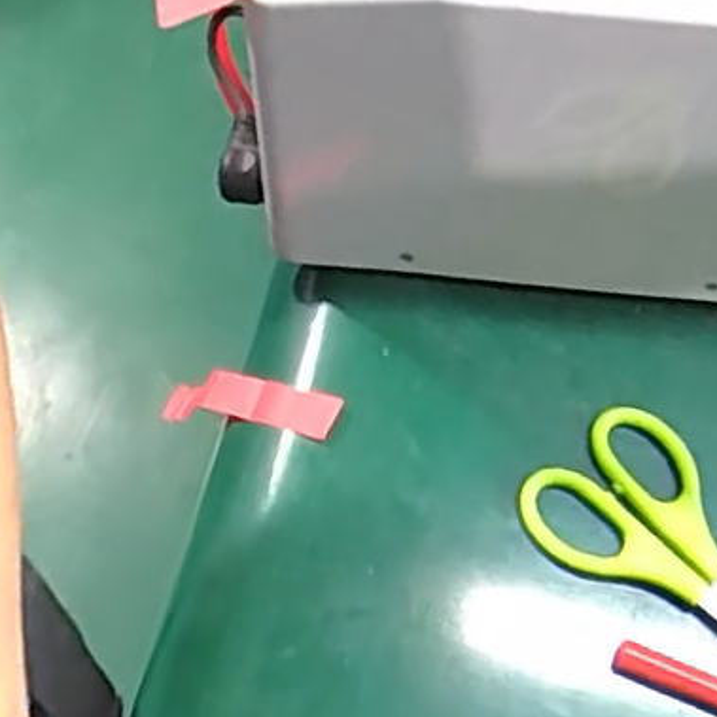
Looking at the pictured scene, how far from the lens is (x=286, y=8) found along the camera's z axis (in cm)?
30.2

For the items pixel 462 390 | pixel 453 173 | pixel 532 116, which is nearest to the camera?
pixel 532 116

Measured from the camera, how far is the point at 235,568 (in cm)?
38.0

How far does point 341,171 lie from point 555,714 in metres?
0.182

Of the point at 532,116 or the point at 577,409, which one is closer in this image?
the point at 532,116

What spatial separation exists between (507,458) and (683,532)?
6.1 cm

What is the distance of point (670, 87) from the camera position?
0.307 metres

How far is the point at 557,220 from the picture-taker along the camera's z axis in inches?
14.66

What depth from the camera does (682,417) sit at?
38.9 cm

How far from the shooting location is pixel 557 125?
0.328 metres

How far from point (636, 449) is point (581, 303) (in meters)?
0.060

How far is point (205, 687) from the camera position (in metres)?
0.363

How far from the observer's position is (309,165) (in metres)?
0.369

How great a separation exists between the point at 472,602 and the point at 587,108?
0.515ft

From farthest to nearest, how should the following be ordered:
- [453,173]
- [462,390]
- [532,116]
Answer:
1. [462,390]
2. [453,173]
3. [532,116]

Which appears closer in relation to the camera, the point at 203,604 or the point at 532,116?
the point at 532,116

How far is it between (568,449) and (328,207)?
0.117m

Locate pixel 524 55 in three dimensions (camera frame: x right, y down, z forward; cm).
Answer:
(4.6, -8.4, 30.4)

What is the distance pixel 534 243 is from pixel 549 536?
0.098 metres

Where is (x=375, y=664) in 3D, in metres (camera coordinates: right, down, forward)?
(0.005, 0.093, 0.355)

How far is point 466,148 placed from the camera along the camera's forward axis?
34.7cm

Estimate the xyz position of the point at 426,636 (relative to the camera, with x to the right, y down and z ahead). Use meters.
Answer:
(0.021, 0.085, 0.358)
